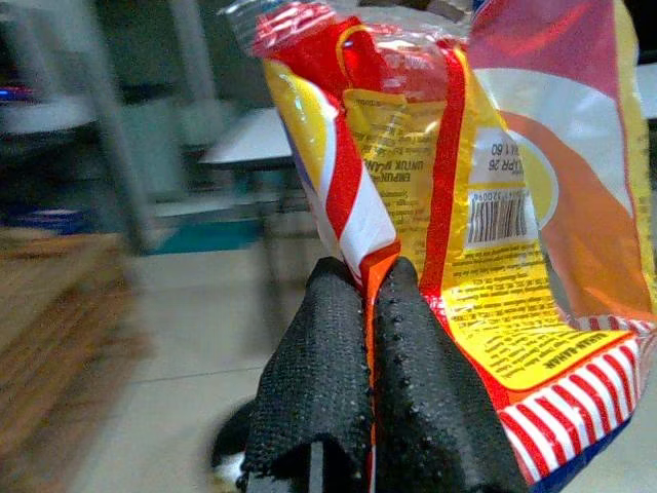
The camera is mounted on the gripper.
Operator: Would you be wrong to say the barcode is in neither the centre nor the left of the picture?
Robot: no
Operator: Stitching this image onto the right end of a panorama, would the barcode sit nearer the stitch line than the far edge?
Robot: no
